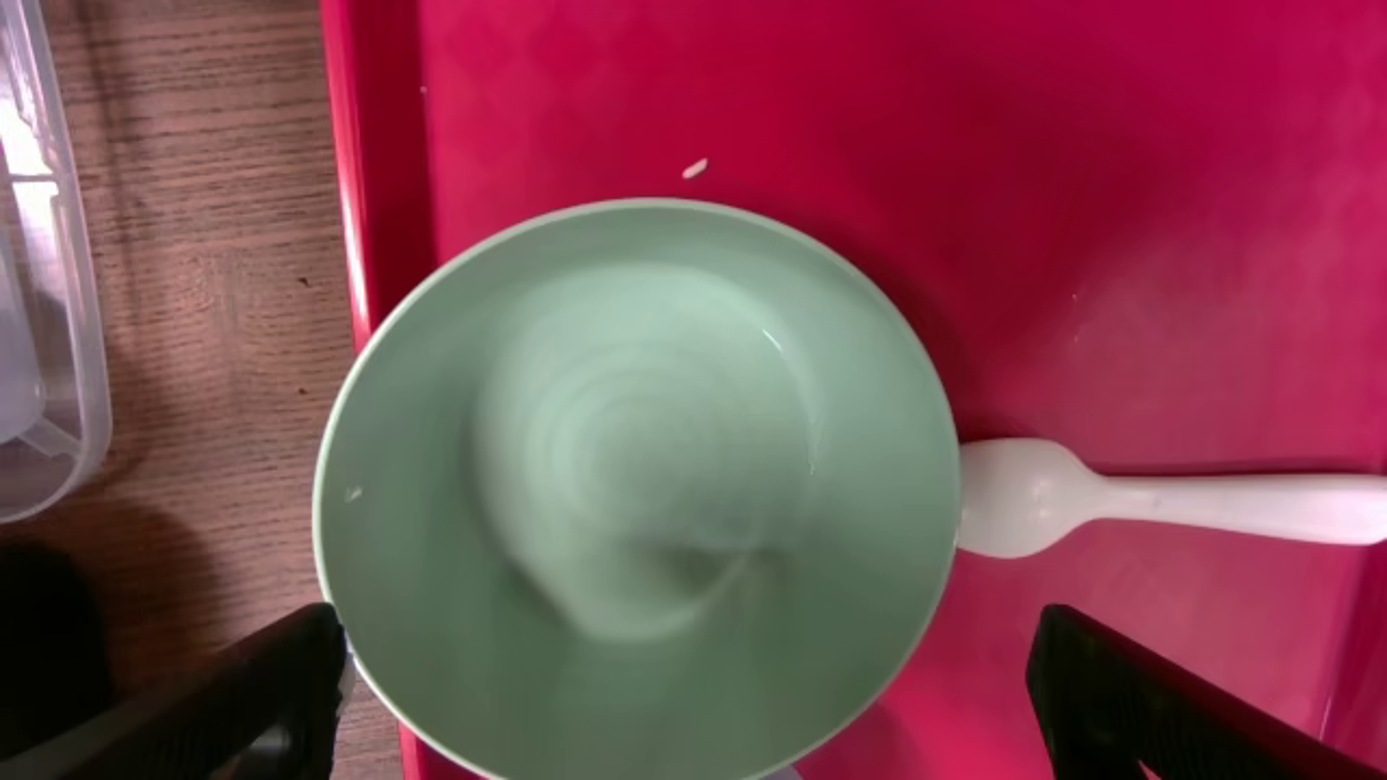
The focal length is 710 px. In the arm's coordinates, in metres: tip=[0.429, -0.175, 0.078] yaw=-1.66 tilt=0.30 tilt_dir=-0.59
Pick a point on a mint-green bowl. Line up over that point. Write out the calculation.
Mint-green bowl: pixel (638, 486)
Where the gripper would land: (643, 465)
Gap right in the picture: about -0.002 m
Gap up in the picture: about -0.005 m
Picture right, in the arm's axes = (cos(yaw), sin(yaw)) = (cos(-1.66), sin(-1.66)) = (-0.089, -0.996)
Picture up, in the arm's axes = (-sin(yaw), cos(yaw)) = (0.996, -0.089)
Move = gap right * picture right + gap up * picture up = -0.002 * (-0.089, -0.996) + (-0.005) * (0.996, -0.089) = (-0.005, 0.002) m
Target = tip + move = (0.429, -0.175) + (-0.005, 0.002) = (0.424, -0.173) m
Distance to move = sqrt((-0.005)^2 + 0.002^2) = 0.005 m
Lined up already (within 0.02 m)? 0.005 < 0.02, so yes
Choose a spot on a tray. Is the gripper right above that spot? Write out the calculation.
Tray: pixel (1086, 165)
Where the gripper would land: (643, 465)
Gap right in the picture: about 0.112 m
Gap up in the picture: about 0.074 m
Picture right, in the arm's axes = (cos(yaw), sin(yaw)) = (cos(-1.66), sin(-1.66)) = (-0.089, -0.996)
Picture up, in the arm's axes = (-sin(yaw), cos(yaw)) = (0.996, -0.089)
Move = gap right * picture right + gap up * picture up = 0.112 * (-0.089, -0.996) + 0.074 * (0.996, -0.089) = (0.064, -0.118) m
Target = tip + move = (0.429, -0.175) + (0.064, -0.118) = (0.493, -0.293) m
Distance to move = sqrt(0.064^2 + (-0.118)^2) = 0.134 m
Lined up (within 0.02 m)? 0.134 >= 0.02, so no
